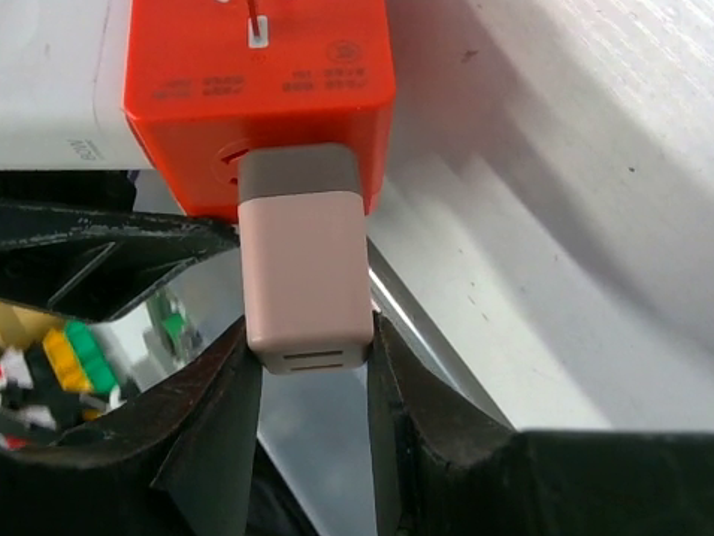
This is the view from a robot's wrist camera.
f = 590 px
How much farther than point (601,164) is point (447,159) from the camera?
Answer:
approx. 4.5 cm
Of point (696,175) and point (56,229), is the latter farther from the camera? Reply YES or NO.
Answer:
YES
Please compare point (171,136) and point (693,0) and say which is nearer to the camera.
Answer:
point (693,0)
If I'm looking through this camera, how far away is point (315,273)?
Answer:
approx. 12.5 cm
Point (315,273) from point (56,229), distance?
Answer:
approx. 9.2 cm
